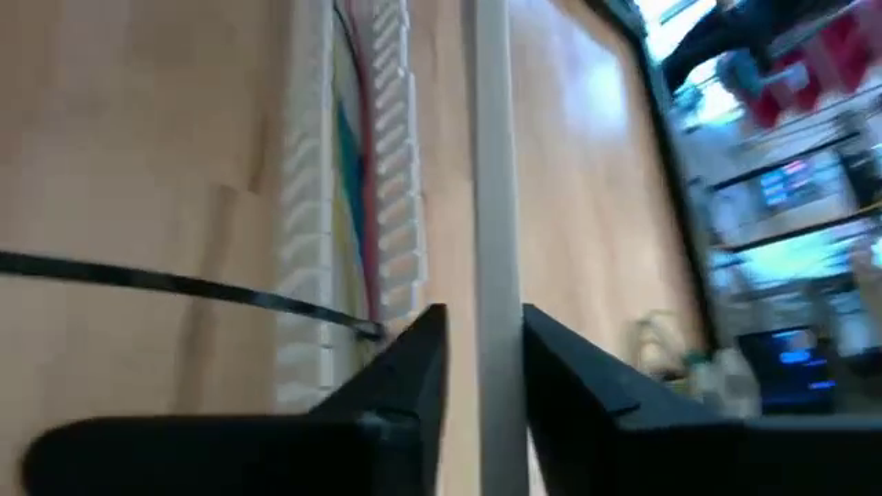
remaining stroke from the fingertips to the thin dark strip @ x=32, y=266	3.8 cm
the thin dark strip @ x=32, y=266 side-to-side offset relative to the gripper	14.5 cm left
